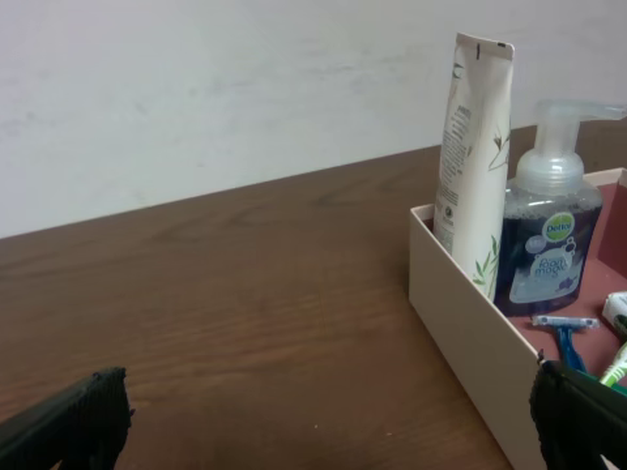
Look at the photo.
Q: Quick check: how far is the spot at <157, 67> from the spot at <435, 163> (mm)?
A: 397 mm
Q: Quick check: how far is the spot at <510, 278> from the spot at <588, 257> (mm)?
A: 129 mm
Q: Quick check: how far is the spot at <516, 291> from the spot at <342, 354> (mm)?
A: 142 mm
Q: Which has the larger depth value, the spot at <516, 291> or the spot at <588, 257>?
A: the spot at <588, 257>
